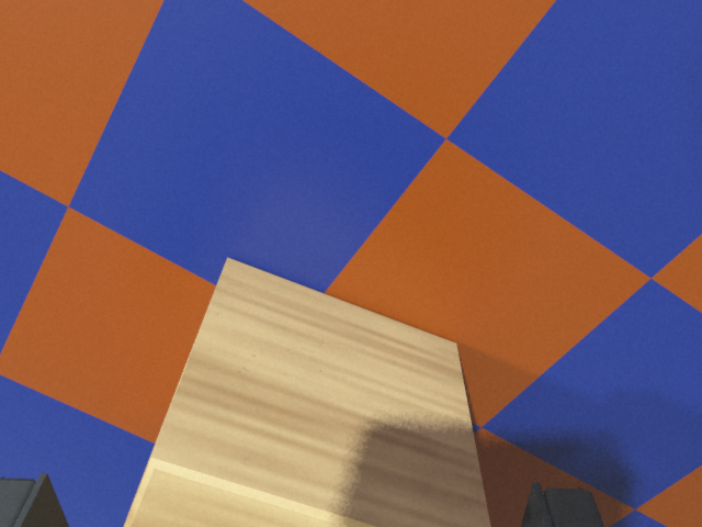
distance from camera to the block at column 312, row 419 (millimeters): 98
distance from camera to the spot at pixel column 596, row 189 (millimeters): 115
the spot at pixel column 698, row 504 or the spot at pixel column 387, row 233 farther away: spot at pixel column 698, row 504
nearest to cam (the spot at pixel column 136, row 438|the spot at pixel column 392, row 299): spot at pixel column 392, row 299
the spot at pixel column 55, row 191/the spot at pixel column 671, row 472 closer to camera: spot at pixel column 55, row 191
